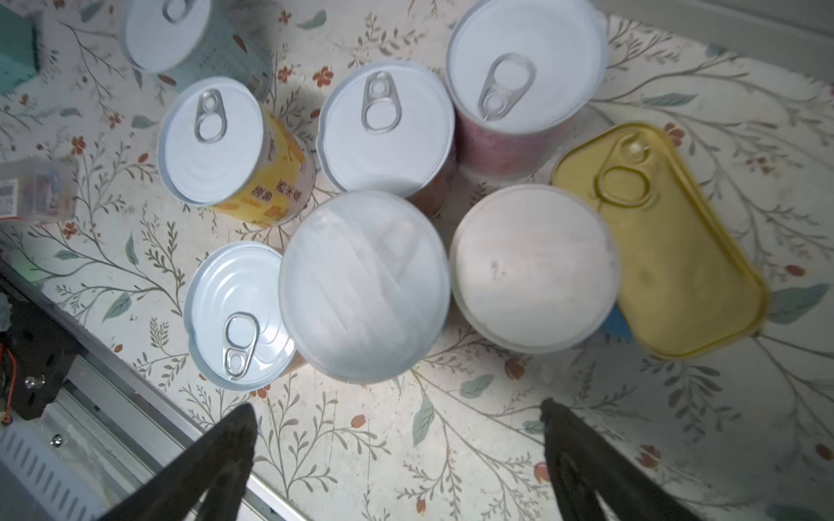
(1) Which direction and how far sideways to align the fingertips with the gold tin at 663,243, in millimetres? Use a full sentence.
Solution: The left-right offset of the gold tin at 663,243 with respect to the end effector is 121 millimetres to the right.
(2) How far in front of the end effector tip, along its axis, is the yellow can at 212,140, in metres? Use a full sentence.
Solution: In the pointing direction, the distance still to close between the jaws and the yellow can at 212,140 is 0.125 metres.
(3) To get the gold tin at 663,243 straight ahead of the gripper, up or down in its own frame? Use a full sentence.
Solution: In the gripper's frame, the vertical direction toward the gold tin at 663,243 is up.
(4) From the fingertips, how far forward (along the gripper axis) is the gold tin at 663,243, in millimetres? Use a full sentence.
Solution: The gripper's remaining advance to be level with the gold tin at 663,243 is 58 millimetres.
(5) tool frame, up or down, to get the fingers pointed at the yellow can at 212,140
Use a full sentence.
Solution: In the gripper's own frame, pointing straight at the yellow can at 212,140 requires the gripper to move up.
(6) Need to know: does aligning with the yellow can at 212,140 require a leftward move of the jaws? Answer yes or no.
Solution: Yes
